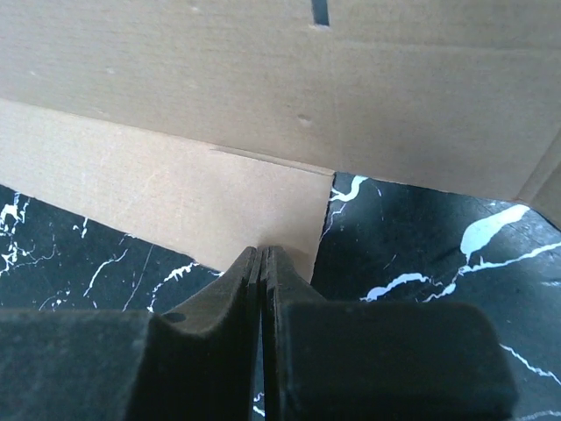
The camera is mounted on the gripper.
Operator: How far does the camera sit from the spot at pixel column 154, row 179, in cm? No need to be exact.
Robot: The spot at pixel column 154, row 179 sits about 18 centimetres away.
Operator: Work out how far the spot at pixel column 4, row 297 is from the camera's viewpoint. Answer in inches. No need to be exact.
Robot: That's 10 inches.
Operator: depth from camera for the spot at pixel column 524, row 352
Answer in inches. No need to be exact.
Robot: About 5 inches.
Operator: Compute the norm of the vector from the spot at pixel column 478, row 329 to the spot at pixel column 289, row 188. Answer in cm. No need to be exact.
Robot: Looks like 12 centimetres.
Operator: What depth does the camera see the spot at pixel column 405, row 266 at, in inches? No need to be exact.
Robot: Its depth is about 5 inches.
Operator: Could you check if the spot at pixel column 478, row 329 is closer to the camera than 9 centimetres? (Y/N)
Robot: Y
